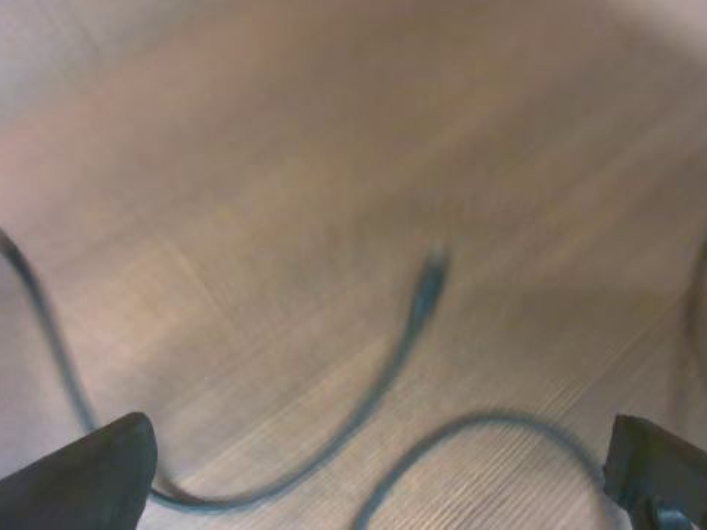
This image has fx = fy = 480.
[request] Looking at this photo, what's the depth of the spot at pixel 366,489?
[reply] Approximately 19.5cm.
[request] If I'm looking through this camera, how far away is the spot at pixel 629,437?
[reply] Approximately 8.5cm.
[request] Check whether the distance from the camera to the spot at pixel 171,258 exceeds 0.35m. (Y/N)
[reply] N.
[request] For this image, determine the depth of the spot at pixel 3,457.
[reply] Approximately 21.7cm.
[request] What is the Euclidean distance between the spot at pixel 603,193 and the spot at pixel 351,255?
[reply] Approximately 13.5cm.
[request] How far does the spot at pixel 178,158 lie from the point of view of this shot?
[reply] Approximately 27.7cm.
